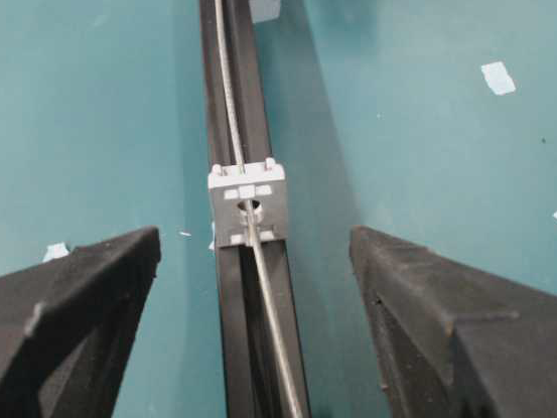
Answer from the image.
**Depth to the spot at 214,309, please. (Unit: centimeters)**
Roughly 21.1 centimeters from the viewpoint.

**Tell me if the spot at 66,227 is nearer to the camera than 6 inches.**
No.

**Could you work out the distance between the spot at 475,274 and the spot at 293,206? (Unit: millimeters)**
Looks like 135 millimeters.

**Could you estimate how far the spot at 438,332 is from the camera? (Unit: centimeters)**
That's 8.8 centimeters.

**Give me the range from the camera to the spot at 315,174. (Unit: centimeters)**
I'd say 24.4 centimeters.

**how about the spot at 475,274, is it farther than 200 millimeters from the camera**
No.

